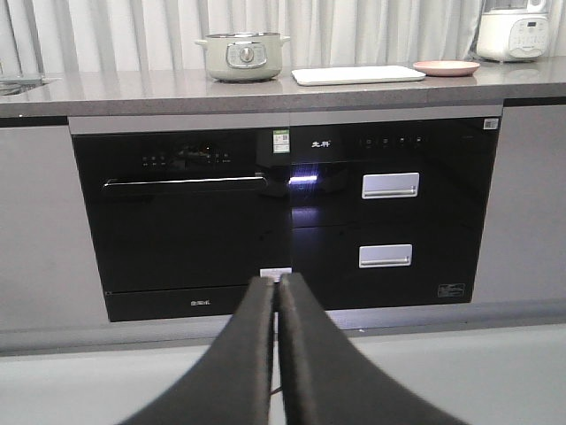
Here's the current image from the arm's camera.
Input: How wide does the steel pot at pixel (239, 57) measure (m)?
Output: 0.136 metres
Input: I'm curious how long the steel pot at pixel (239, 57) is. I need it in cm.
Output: 23.7 centimetres
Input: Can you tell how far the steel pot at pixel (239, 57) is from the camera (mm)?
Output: 1301 millimetres
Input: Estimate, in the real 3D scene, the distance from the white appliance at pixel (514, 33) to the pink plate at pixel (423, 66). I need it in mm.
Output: 422 millimetres
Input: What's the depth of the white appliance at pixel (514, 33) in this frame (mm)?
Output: 1541 millimetres
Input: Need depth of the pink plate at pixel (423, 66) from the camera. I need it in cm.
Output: 140.1 centimetres
